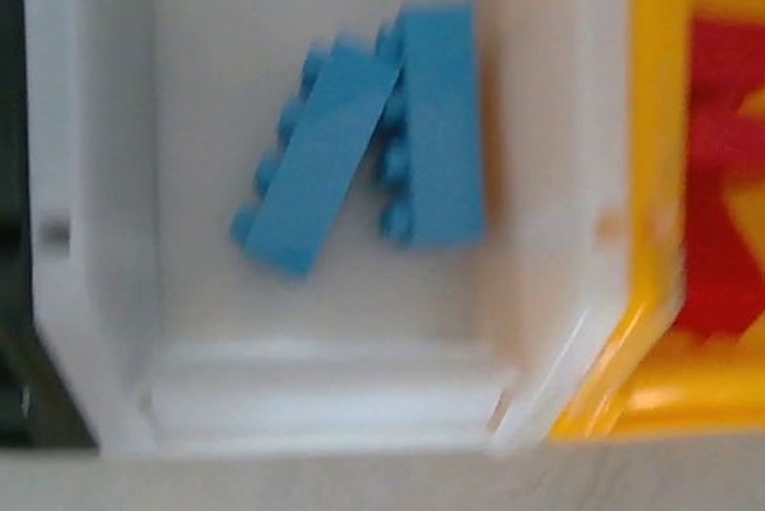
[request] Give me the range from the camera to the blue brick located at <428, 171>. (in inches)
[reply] Around 7.0 in.
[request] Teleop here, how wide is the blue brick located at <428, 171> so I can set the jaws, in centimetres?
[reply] That'd be about 2.6 cm.
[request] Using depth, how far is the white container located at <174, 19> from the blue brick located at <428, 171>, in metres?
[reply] 0.092 m or so.
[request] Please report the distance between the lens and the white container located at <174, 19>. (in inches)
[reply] Maybe 8.0 in.
